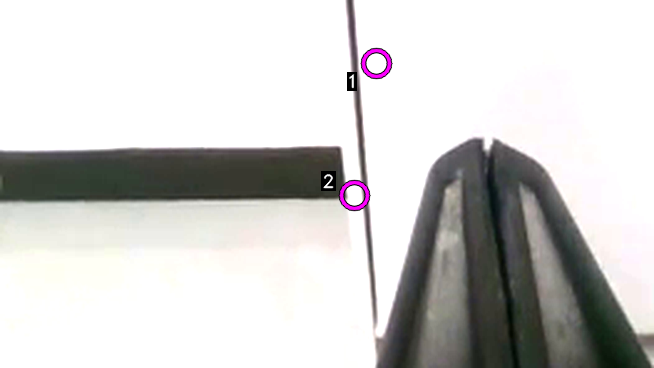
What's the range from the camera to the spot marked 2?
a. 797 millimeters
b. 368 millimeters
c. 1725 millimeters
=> b
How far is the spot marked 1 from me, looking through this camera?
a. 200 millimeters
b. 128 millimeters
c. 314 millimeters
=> c
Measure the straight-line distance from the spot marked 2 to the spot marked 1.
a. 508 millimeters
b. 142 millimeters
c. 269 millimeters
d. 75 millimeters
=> d
